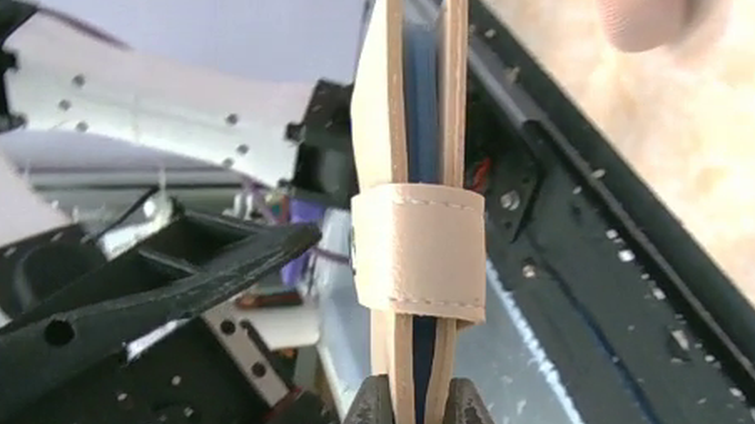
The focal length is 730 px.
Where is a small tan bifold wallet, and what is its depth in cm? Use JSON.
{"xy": [418, 217], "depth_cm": 11.8}
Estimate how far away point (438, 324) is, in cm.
12.2
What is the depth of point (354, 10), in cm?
79.5
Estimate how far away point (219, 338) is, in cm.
26.3
